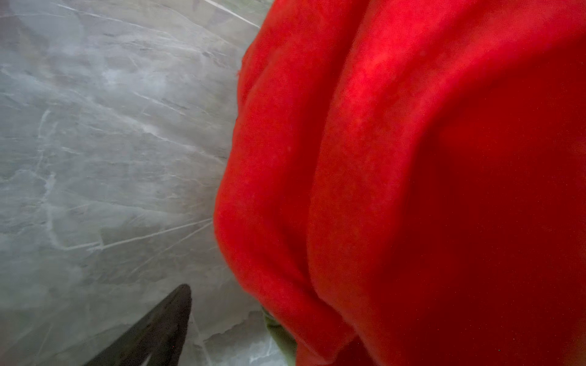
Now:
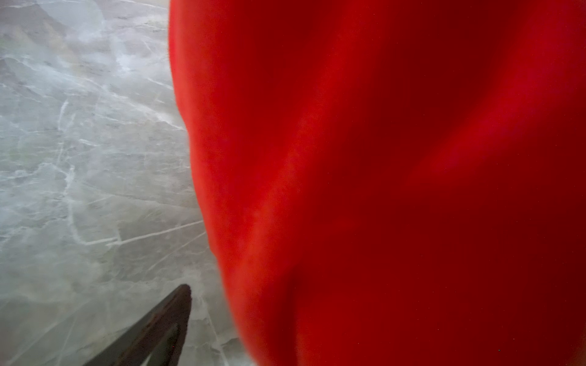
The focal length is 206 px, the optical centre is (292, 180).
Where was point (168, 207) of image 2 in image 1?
[152, 213]
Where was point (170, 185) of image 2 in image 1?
[154, 192]
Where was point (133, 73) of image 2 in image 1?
[119, 86]
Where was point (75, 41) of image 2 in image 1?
[59, 53]
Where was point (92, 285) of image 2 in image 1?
[71, 289]
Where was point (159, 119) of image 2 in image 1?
[145, 130]
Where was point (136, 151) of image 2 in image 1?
[120, 160]
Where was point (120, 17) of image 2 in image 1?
[106, 34]
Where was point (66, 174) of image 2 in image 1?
[45, 180]
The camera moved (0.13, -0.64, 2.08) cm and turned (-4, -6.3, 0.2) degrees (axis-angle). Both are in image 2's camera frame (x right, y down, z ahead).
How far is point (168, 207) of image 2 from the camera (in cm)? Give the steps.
Same point in image 1: (152, 213)
Lens distortion: small
With the camera's turn undone = (152, 213) rotated by (4, 6.3, -0.2) degrees = (184, 197)
Disparity in x = 184 - 168 = 16 px
Pixels from centre = 184 - 292 = -108 px
Depth = (focal length · move right - pixels from centre · move ahead) / disparity = (206 · 0.13 - (-108) · 2.08) / 16 = (26.78 - (-224.64)) / 16 = 251.42 / 16 = 15.7 cm
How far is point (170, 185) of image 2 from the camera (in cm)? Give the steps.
Same point in image 1: (154, 192)
Lens distortion: small
With the camera's turn undone = (154, 192) rotated by (4, 6.3, -0.2) degrees = (185, 178)
Disparity in x = 185 - 170 = 15 px
Pixels from centre = 185 - 292 = -107 px
Depth = (focal length · move right - pixels from centre · move ahead) / disparity = (206 · 0.13 - (-107) · 2.08) / 15 = (26.78 - (-222.56)) / 15 = 249.34 / 15 = 16.6 cm
